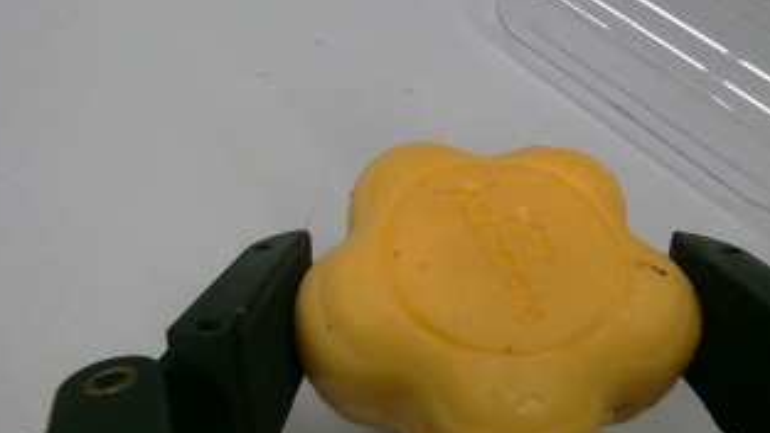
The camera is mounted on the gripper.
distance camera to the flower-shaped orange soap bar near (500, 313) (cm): 6.9
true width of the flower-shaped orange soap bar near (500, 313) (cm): 5.4
